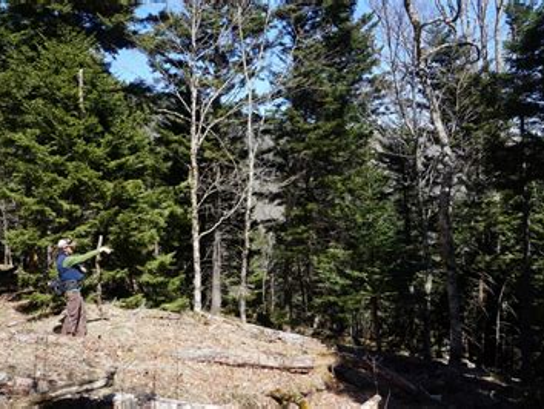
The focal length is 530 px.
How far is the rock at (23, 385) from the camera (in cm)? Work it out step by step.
Edge pixels: (13, 385), (34, 385)
Real size ~ 27.1 cm
Size in pixels = 34 - 13 = 21 px
Depth = focal length * real size / size in pixels = 530 * 27.1 / 21 = 684.0 cm
